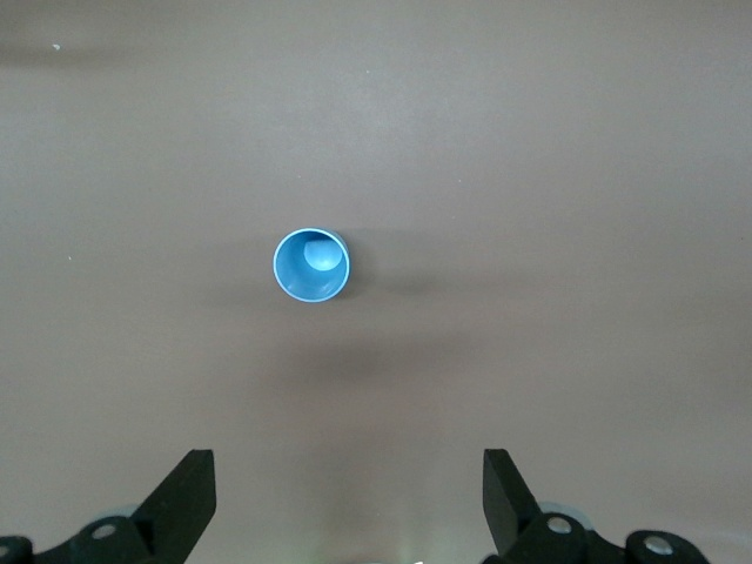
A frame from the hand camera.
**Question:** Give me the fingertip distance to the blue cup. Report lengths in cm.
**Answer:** 42.3 centimetres

